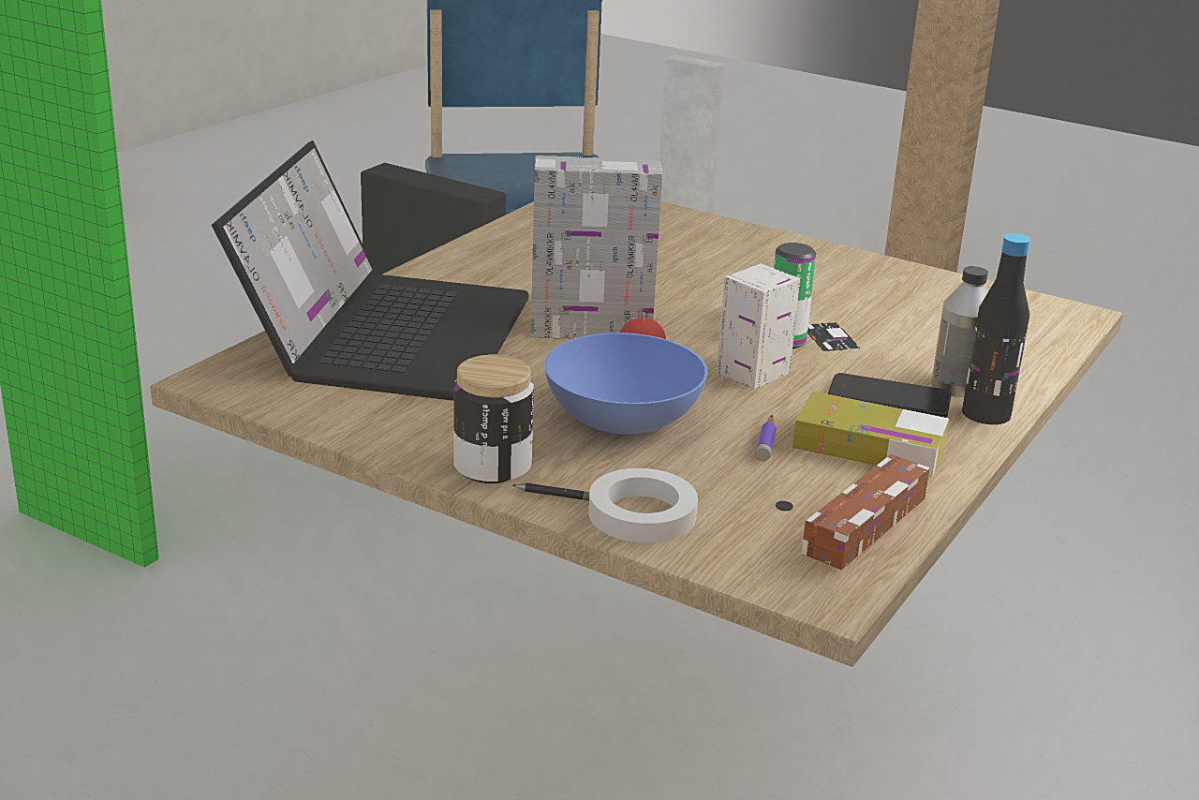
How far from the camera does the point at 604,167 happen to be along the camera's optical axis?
1.958 m

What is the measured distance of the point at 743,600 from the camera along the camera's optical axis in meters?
1.513

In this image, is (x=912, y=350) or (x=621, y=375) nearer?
(x=621, y=375)

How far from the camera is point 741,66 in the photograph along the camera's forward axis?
6.535 metres

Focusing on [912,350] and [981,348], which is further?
[912,350]

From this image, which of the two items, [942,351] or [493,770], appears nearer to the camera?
[942,351]

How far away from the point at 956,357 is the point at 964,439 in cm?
13.0

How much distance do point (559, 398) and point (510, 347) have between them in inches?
9.92

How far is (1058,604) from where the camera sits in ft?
9.758

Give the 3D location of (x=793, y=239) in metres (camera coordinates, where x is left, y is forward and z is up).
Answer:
(-0.306, 2.417, 0.253)

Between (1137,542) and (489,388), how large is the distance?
6.585 feet

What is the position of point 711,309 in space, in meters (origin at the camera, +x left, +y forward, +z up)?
(-0.157, 2.154, 0.127)

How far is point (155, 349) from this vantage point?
3816 millimetres

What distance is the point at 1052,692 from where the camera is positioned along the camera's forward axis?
8.936ft

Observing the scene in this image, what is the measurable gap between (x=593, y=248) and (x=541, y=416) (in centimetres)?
26.6

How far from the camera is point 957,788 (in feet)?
8.158

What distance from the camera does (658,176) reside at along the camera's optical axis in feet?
6.382
